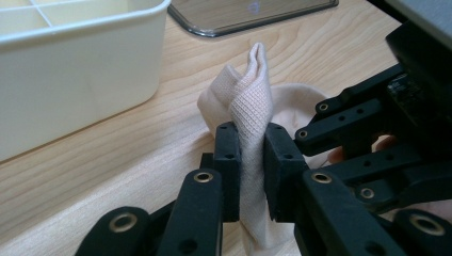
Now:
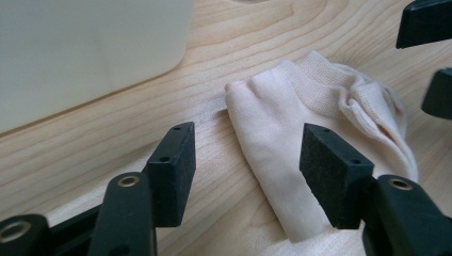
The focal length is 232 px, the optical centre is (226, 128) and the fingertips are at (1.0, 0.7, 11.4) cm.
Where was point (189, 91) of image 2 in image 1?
[163, 116]
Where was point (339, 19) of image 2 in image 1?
[289, 50]
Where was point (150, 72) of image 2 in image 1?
[130, 102]
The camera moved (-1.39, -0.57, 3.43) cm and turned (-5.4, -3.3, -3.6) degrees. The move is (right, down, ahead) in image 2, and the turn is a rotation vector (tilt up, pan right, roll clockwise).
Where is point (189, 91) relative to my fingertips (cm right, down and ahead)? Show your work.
Same point in image 1: (163, 116)
Lens distortion: small, but there's too little parallax to triangulate reliably
Depth ≈ 14.2 cm
Right of the camera = (x - centre x) × depth / focal length = (189 - 226) × 14.2 / 232 = -2.3 cm
Down from the camera = (y - centre y) × depth / focal length = (91 - 128) × 14.2 / 232 = -2.3 cm
Offset = (right, down, depth) - fingertips = (-2.3, -2.3, 14.2) - (1.0, 0.7, 11.4) = (-3.3, -3.0, 2.8) cm
Between the fingers? no
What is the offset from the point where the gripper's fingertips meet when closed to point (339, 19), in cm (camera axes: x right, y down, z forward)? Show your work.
Same point in image 1: (289, 50)
Lens distortion: small
With the camera's turn undone = (289, 50) rotated by (5.4, 3.3, 3.6) degrees = (312, 28)
Parallax in x = 312 - 339 = -27 px
Pixels from centre = 312 - 226 = 86 px
Depth = (focal length × move right - pixels from centre × move ahead) / parallax = (232 × (-1.39) - 86 × 3.43) / (-27) = (-322.48 - 294.98) / (-27) = -617.46 / (-27) = 22.9 cm
Right of the camera ≈ 11.3 cm
Down from the camera ≈ -10.8 cm
Offset = (right, down, depth) - fingertips = (11.3, -10.8, 22.9) - (1.0, 0.7, 11.4) = (10.3, -11.5, 11.5) cm
Between the fingers? no
